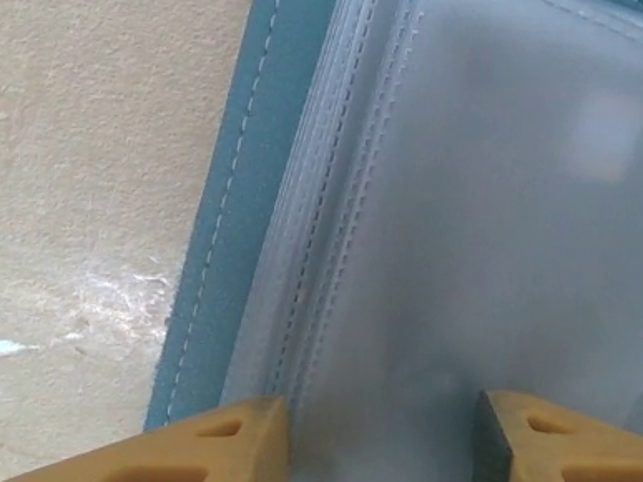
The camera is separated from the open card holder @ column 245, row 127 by 98 mm.
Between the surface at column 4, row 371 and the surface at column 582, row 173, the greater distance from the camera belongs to the surface at column 4, row 371.
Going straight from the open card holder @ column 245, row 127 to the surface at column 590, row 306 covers 58 mm.
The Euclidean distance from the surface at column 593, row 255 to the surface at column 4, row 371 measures 97 mm.
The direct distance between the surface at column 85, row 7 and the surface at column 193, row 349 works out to 55 mm.
